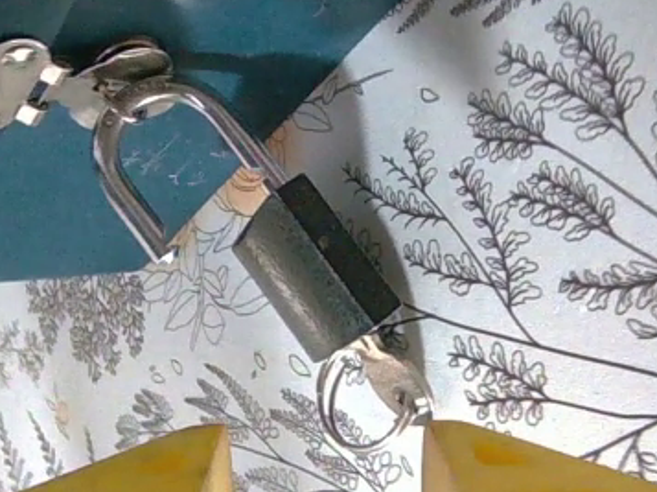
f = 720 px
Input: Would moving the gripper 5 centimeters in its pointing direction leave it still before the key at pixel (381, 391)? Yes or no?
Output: No.
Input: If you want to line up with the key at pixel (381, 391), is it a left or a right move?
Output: Right.
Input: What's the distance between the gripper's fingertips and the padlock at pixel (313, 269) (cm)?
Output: 3.7 centimeters.
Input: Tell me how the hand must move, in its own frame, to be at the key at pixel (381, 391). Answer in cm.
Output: 1.1 centimeters to the right, 2.2 centimeters down, 3.8 centimeters forward.
